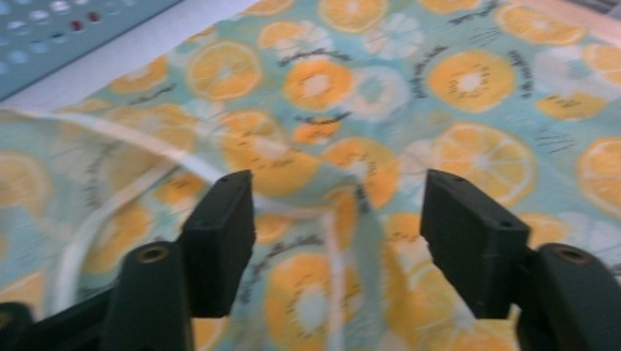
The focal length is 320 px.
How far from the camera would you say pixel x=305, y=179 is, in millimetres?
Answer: 177mm
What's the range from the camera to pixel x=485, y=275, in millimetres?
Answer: 71mm
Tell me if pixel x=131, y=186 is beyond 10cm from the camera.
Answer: Yes
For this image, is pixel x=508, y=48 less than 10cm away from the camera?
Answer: No
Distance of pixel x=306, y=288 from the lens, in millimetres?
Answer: 150mm
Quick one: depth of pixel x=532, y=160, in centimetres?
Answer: 17.0cm
